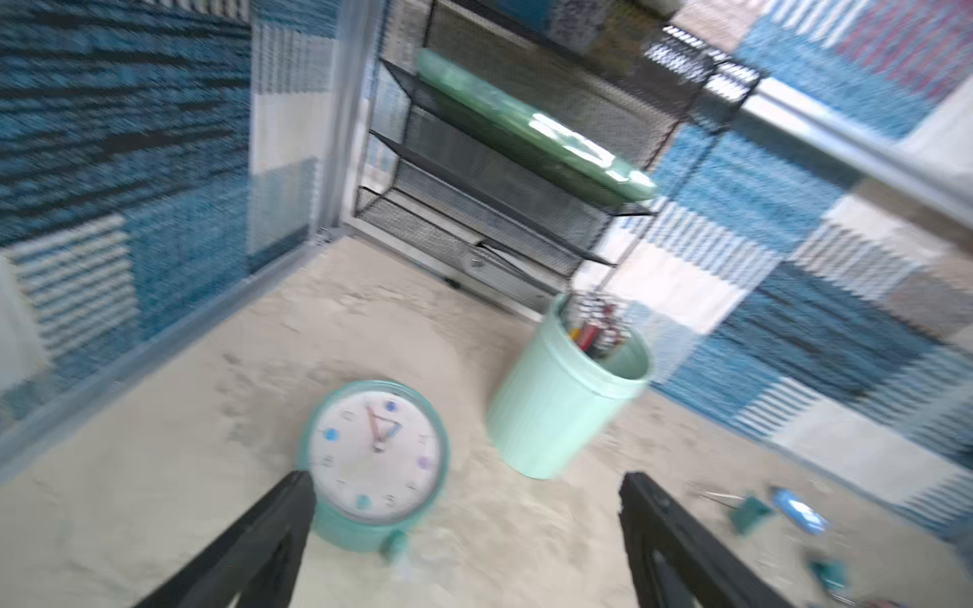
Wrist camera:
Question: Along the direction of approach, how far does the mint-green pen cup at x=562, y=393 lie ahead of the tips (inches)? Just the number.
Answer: 6.4

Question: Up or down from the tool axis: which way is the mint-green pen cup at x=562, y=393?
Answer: down

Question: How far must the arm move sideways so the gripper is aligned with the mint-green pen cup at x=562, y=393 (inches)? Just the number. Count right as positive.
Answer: +3.1

